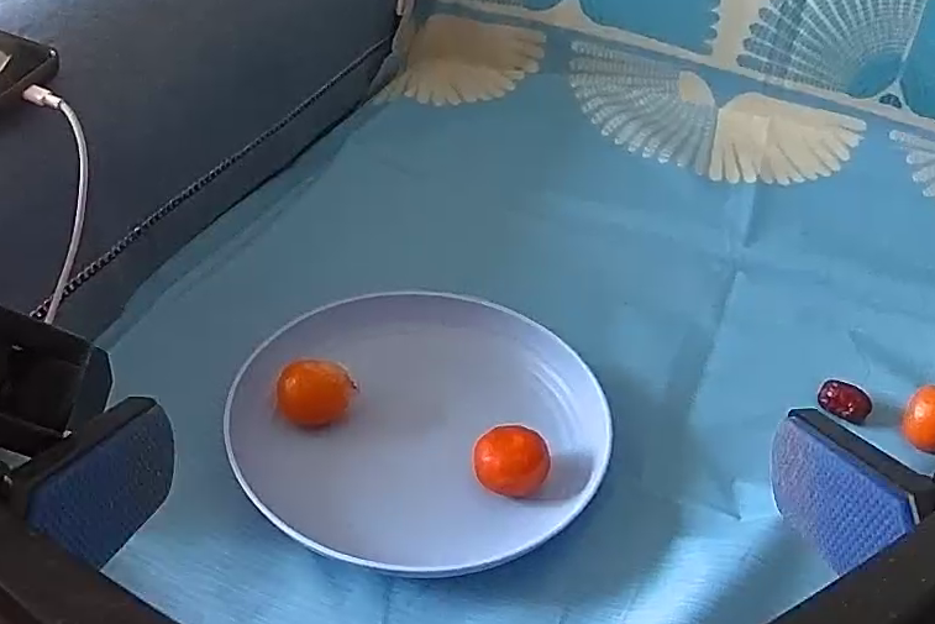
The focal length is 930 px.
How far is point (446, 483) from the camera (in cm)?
43.1
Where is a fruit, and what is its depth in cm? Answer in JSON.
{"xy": [513, 461], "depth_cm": 42.0}
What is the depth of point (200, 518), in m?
0.404
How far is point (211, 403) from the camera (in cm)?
45.7
